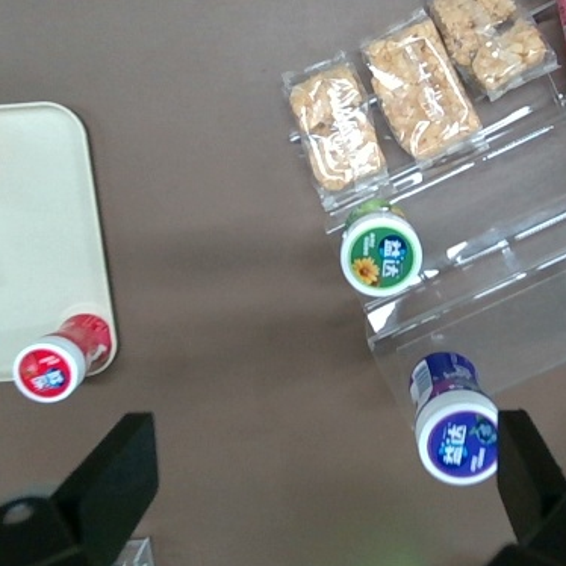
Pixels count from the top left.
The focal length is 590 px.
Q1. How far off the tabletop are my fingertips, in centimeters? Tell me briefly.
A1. I'd estimate 40.9 centimetres.

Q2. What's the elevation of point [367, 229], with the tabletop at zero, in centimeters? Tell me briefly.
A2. Its height is 17.3 centimetres.

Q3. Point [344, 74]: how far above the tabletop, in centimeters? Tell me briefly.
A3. Its height is 4.6 centimetres.

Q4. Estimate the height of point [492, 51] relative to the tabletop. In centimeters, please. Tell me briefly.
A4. It's 5.3 centimetres up.

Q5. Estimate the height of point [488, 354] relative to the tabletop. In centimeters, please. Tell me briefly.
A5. Its height is 0.0 centimetres.

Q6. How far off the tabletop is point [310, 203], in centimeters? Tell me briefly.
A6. Its height is 0.0 centimetres.

